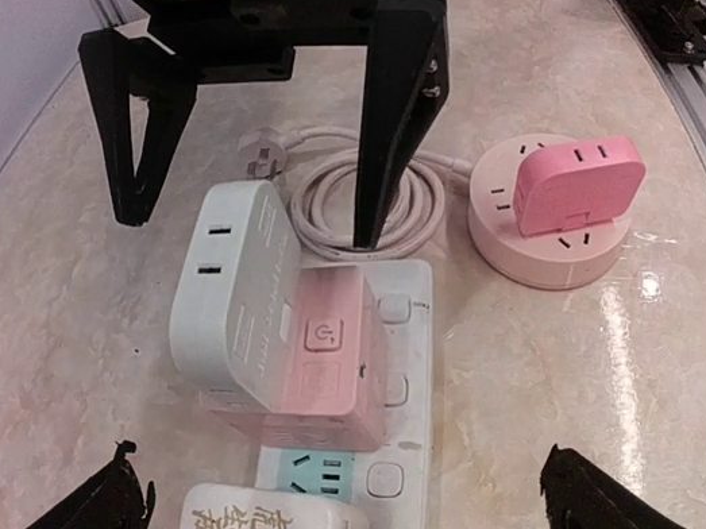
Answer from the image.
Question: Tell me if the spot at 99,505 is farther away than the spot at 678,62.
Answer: No.

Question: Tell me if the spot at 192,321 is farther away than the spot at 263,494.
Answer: No.

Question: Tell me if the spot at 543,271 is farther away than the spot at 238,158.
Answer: No.

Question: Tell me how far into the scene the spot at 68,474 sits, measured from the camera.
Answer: 24.3 cm.

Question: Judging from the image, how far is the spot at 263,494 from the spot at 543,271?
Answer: 18.2 cm.

